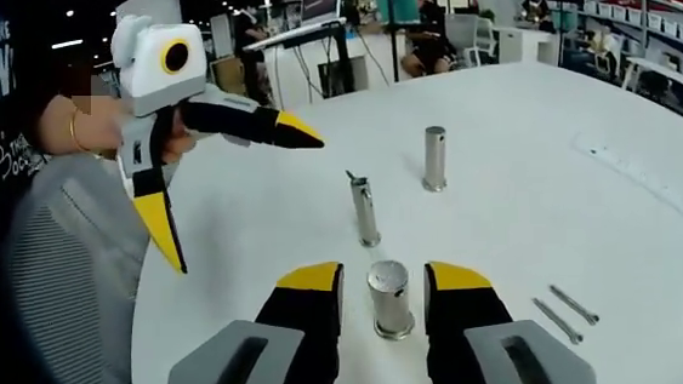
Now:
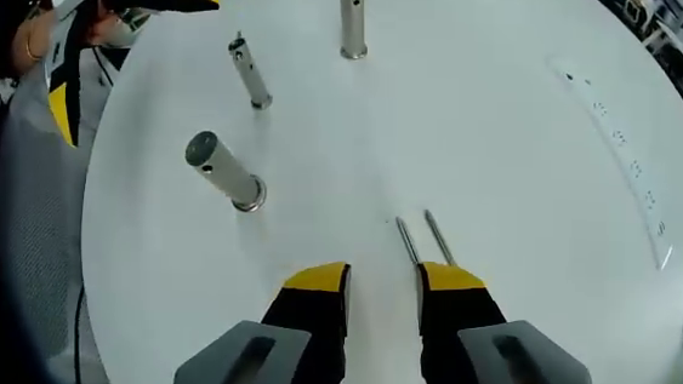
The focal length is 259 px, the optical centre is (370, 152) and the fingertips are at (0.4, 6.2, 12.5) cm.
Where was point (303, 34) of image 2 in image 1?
[378, 175]
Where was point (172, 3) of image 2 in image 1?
[270, 135]
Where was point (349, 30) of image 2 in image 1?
[433, 165]
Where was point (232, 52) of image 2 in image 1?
[355, 190]
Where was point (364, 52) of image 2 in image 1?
[444, 183]
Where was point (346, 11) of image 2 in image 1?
[430, 147]
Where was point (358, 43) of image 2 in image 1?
[440, 175]
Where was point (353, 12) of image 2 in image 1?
[437, 148]
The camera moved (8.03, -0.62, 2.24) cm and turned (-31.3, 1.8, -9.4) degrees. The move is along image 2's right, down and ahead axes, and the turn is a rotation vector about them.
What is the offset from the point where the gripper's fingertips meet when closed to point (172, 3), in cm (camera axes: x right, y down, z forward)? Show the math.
In image 1: (270, 135)
Lens distortion: too large to triangulate
Depth ≈ 13.9 cm
Right of the camera ≈ -16.3 cm
Down from the camera ≈ -12.3 cm
From the fingertips = (right, down, depth) - fingertips = (-16.3, -12.3, 13.9) - (0.4, 6.2, 12.5) = (-16.7, -18.5, 1.4) cm
Is that point where the fingertips would close? no
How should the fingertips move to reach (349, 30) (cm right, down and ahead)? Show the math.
In image 1: (433, 165)
Lens distortion: small
Corrected for the turn = (433, 165) rotated by (31.3, -1.8, 9.4) degrees = (441, 25)
Shift in x = 441 - 349 = 92 px
Pixels from centre = 441 - 370 = 71 px
Depth = (focal length * move right - pixels from centre * move ahead) / shift = (259 * 8.03 - 71 * 2.24) / 92 = (2079.77 - 159.04) / 92 = 1920.73 / 92 = 20.9 cm
Right of the camera ≈ -1.8 cm
Down from the camera ≈ -10.6 cm
From the fingertips = (right, down, depth) - fingertips = (-1.8, -10.6, 20.9) - (0.4, 6.2, 12.5) = (-2.2, -16.8, 8.4) cm
Is that point where the fingertips would close? no
